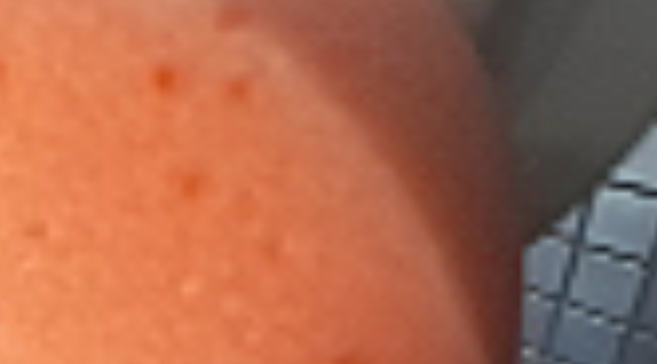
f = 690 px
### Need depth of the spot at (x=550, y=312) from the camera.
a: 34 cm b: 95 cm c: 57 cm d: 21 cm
c

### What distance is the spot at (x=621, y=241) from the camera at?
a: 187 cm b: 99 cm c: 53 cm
c

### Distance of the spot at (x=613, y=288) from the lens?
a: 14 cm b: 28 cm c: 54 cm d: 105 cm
c

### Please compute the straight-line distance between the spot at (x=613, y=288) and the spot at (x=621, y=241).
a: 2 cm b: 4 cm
b

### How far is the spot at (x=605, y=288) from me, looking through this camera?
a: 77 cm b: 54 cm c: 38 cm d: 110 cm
b

